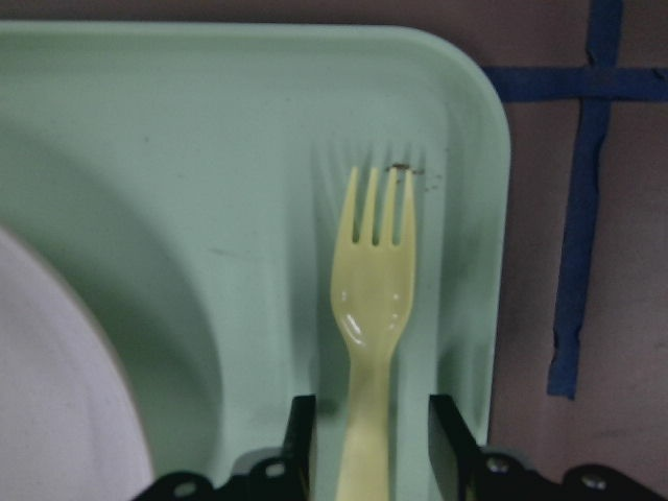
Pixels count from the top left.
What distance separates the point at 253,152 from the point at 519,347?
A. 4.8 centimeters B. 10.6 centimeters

B.

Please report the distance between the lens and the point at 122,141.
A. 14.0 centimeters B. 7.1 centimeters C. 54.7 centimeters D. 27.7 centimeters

A.

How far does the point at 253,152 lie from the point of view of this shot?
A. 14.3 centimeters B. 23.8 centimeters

A.

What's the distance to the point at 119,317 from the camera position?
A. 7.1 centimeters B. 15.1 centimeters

B.

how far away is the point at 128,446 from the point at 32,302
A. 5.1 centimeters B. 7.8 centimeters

A.

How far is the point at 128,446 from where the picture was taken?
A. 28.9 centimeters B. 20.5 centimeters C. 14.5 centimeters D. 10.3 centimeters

C.

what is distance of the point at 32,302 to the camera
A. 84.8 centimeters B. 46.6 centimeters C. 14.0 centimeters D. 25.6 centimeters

C.

